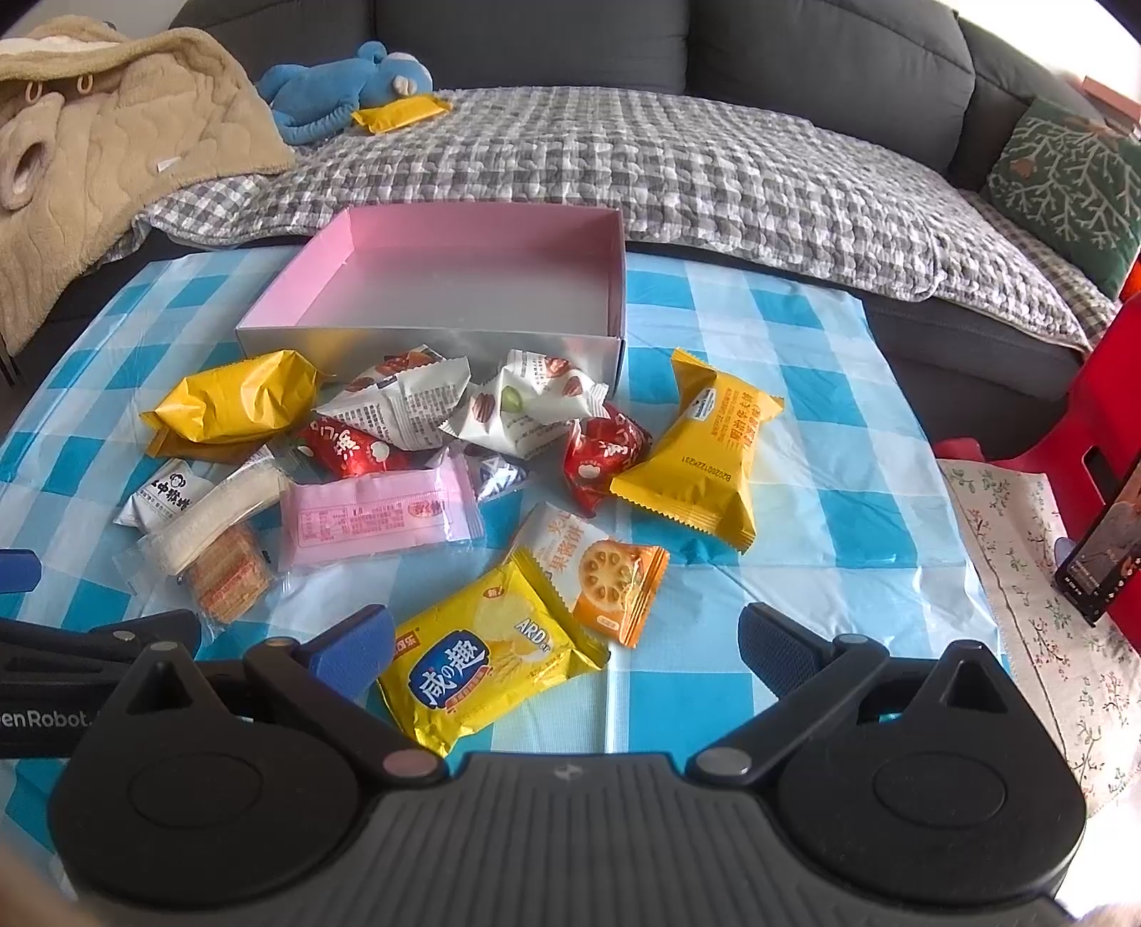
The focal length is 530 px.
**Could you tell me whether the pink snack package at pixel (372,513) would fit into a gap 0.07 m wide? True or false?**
True.

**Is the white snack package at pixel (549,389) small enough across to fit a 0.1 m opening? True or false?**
True.

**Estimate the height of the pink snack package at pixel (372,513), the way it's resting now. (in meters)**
Approx. 0.036 m.

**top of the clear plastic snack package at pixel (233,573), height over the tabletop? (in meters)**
Approx. 0.019 m.

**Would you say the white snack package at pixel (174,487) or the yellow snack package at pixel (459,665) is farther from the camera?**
The white snack package.

